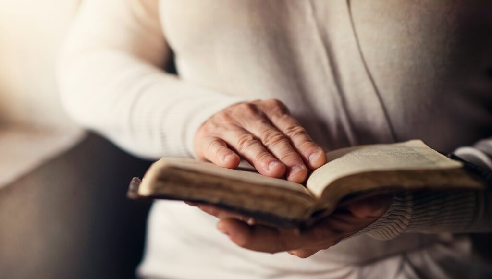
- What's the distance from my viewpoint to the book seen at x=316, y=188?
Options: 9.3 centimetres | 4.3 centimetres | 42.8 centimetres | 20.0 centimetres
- 42.8 centimetres
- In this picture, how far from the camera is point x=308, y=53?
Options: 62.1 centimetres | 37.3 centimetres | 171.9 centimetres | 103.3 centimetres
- 62.1 centimetres
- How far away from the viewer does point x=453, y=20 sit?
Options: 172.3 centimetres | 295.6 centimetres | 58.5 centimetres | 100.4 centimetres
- 58.5 centimetres
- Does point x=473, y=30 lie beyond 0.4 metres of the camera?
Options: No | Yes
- Yes
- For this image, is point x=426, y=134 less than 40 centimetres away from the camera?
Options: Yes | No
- No
